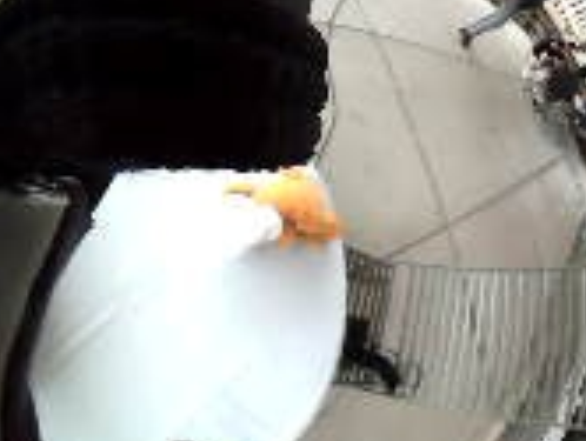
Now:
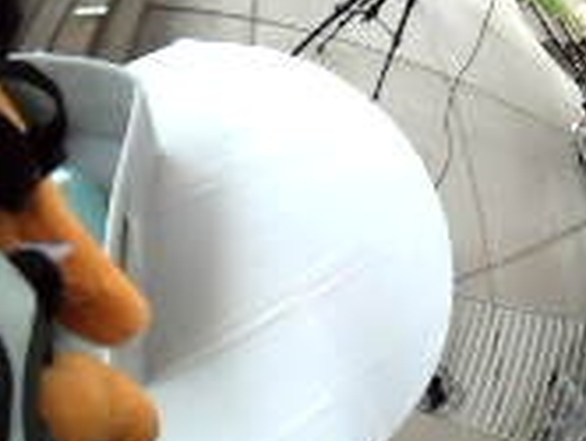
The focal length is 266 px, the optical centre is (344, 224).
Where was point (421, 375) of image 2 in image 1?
[317, 380]
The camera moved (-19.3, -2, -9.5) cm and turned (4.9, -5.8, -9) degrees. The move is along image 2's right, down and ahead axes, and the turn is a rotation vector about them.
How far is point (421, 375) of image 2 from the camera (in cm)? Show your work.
Same point in image 1: (317, 380)
Lens distortion: too large to triangulate
Estimated depth ~ 45.6 cm
